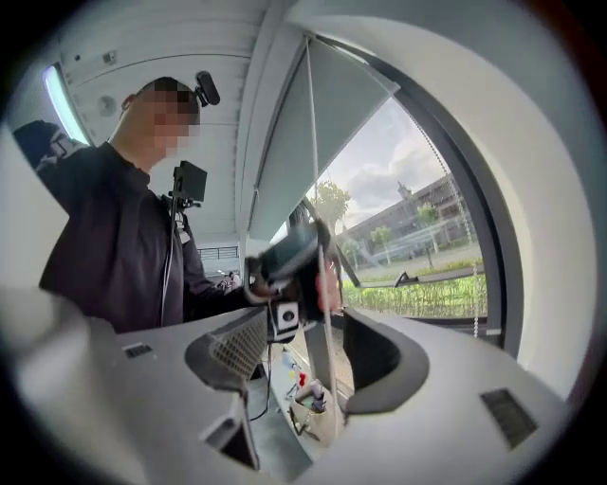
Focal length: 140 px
In camera coordinates, the surface at (180, 157) has a depth of 1.4 m.
In camera coordinates, the surface at (239, 211) has a depth of 2.8 m.
In camera coordinates, the surface at (209, 187) has a depth of 2.1 m.
In camera coordinates, the surface at (232, 124) has a depth of 1.2 m.
In camera coordinates, the surface at (260, 188) has a depth of 1.8 m.
Comparing the surface at (307, 299) and the surface at (246, 350), the more distant object is the surface at (307, 299).
The surface at (246, 350) lies at a distance from the surface at (209, 187) of about 2.7 m.
